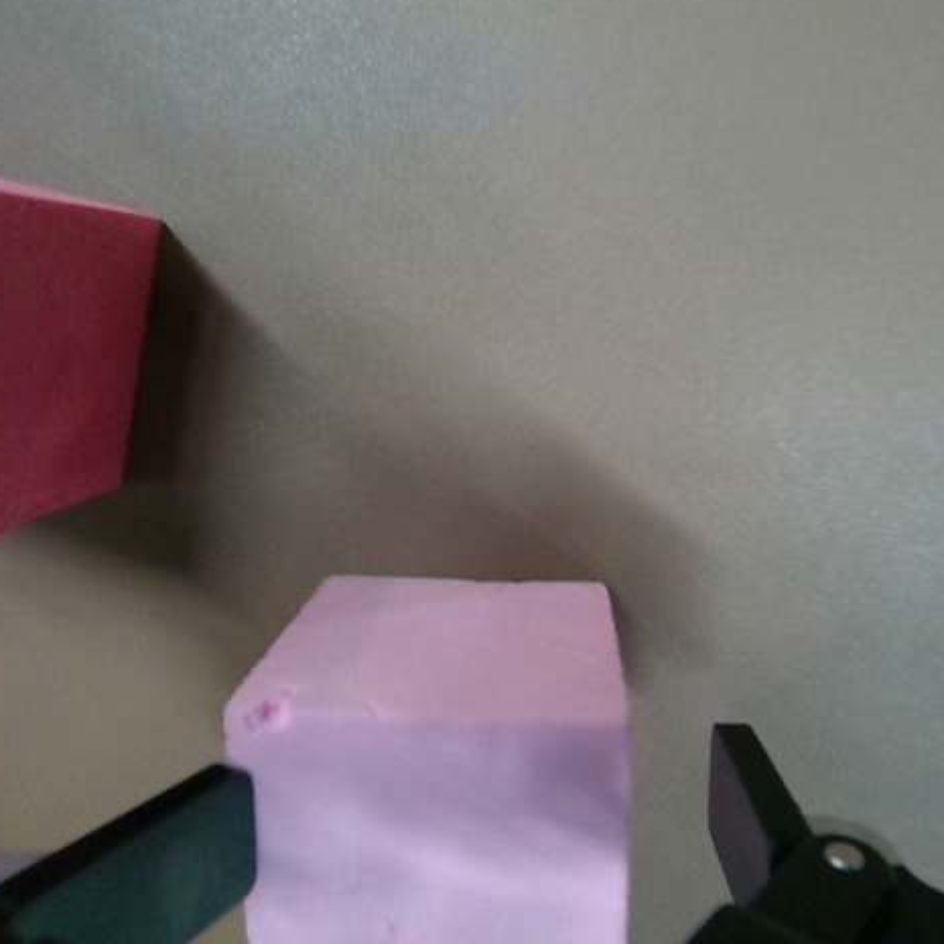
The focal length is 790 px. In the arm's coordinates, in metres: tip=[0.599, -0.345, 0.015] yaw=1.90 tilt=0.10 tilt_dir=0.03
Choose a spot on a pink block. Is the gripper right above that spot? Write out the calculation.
Pink block: at (11, 289)
Where the gripper would land: (480, 762)
Offset right in the picture ≈ -0.070 m
Offset up in the picture ≈ 0.098 m
Picture right, in the arm's axes = (cos(yaw), sin(yaw)) = (cos(1.90), sin(1.90)) = (-0.323, 0.946)
Picture up, in the arm's axes = (-sin(yaw), cos(yaw)) = (-0.946, -0.323)
Move = offset right * picture right + offset up * picture up = -0.070 * (-0.323, 0.946) + 0.098 * (-0.946, -0.323) = (-0.070, -0.098) m
Target = tip + move = (0.599, -0.345) + (-0.070, -0.098) = (0.529, -0.443) m
Length of the move = sqrt((-0.070)^2 + (-0.098)^2) = 0.120 m
Lined up (within 0.02 m)? 0.120 >= 0.02, so no
